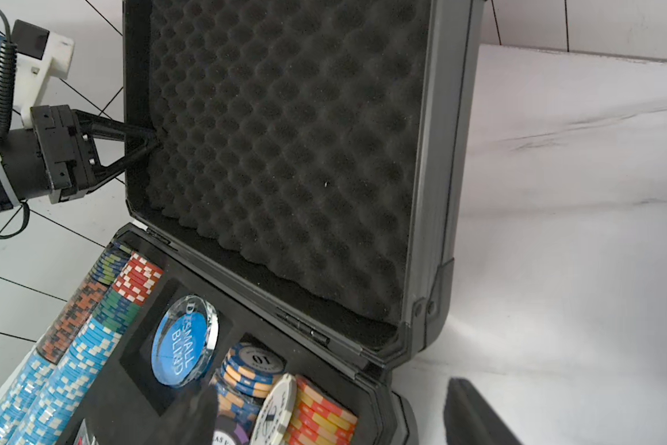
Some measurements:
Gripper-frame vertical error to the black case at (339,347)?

Move the gripper 7.2 cm down.

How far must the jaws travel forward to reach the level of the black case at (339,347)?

8.1 cm from the fingertips.

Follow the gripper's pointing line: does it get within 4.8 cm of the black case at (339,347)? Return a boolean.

false

